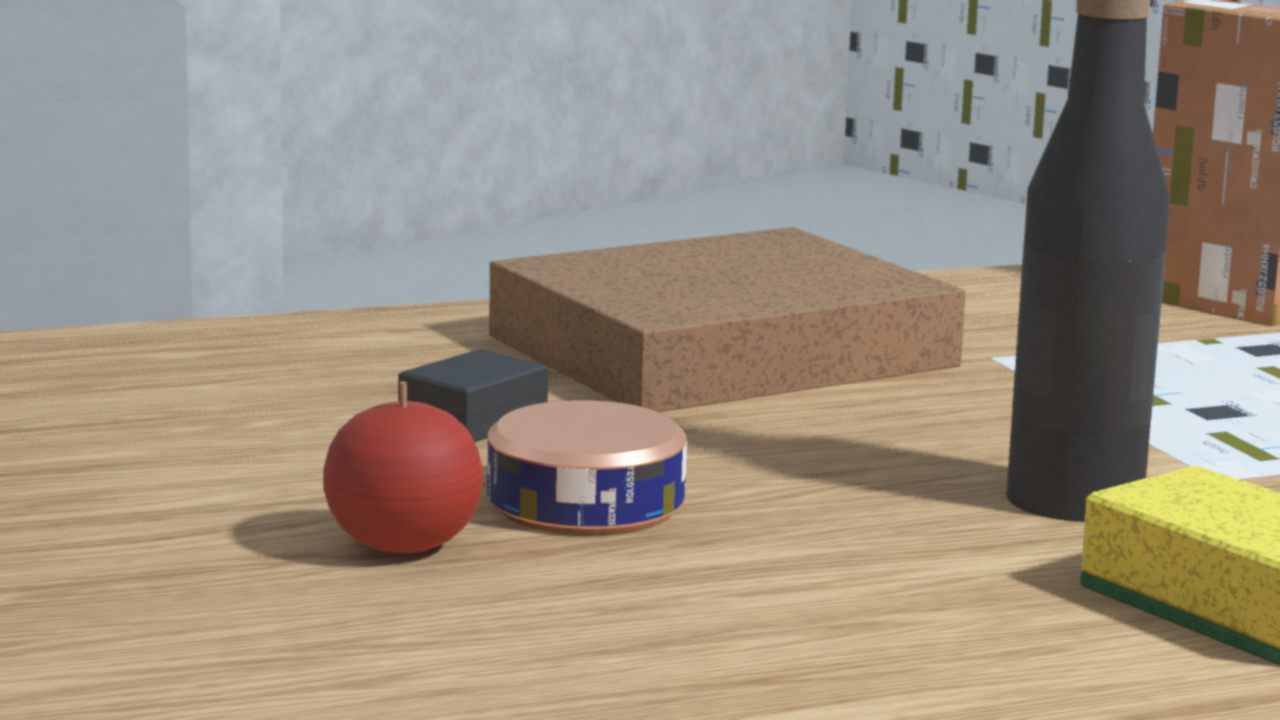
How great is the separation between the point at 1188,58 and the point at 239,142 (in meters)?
2.553

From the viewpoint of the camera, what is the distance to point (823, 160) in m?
5.627

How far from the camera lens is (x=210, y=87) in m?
3.768

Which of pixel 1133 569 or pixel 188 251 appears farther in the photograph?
pixel 188 251

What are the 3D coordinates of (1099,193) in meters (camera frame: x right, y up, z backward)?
(0.190, 0.069, -1.057)

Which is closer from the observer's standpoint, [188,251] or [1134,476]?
[1134,476]

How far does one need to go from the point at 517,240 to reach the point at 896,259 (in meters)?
0.723

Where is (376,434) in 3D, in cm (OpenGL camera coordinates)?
(-10.4, -2.9, -101.1)

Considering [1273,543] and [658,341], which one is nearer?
[1273,543]

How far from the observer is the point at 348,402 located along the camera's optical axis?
1.234m

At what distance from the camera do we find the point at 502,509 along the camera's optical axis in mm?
1074

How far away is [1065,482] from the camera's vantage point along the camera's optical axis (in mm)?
1091

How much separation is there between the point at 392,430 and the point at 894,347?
0.367 meters

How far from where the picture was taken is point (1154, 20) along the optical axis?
5017mm

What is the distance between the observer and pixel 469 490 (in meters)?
1.021

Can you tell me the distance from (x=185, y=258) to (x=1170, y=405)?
2.569 m

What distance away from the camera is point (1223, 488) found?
3.348ft
